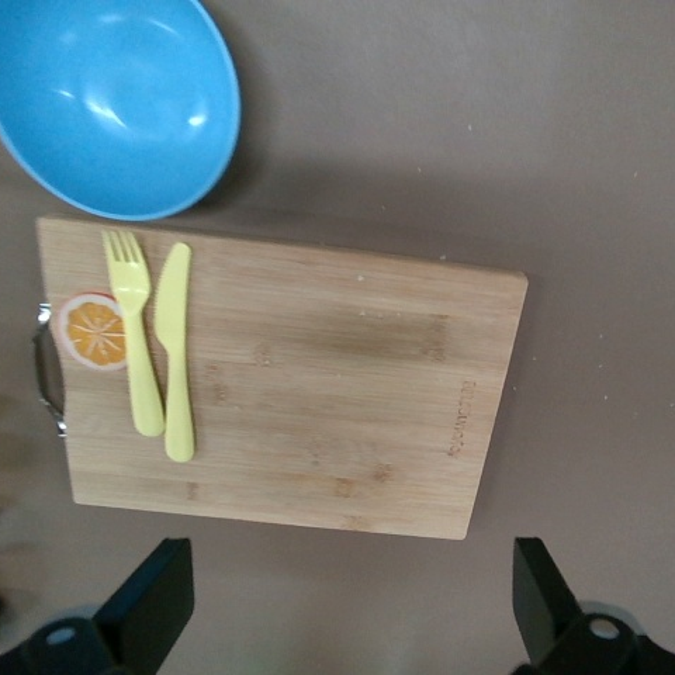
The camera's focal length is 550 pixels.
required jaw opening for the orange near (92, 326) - 46 mm.
